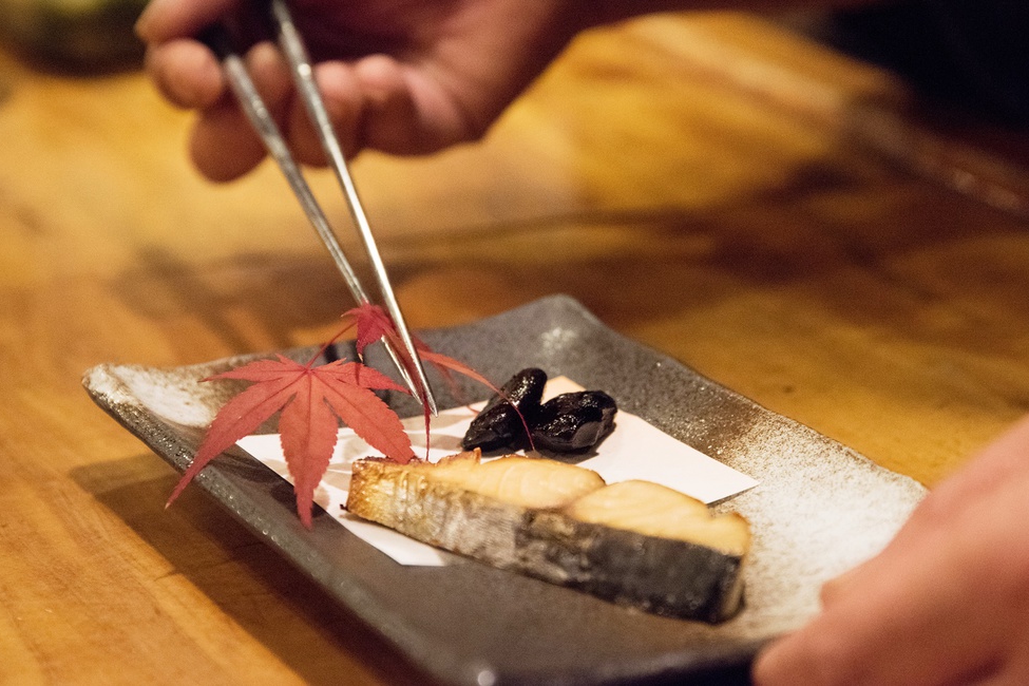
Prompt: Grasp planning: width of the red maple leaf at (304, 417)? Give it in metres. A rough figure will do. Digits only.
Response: 0.05

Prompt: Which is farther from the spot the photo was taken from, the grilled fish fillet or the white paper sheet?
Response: white paper sheet

